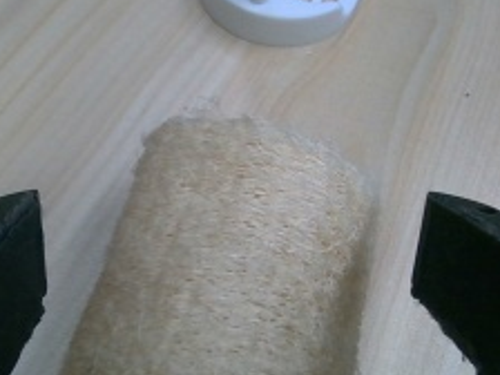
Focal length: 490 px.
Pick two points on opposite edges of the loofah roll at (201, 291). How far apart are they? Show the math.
True size ≈ 5.6 cm
Edges: (102, 281), (359, 309)
Size in pixels = √((359 - 102)² + (309 - 281)²) = 259 px
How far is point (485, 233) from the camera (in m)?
0.08
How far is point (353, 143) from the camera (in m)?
0.17
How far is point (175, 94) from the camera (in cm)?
18.3
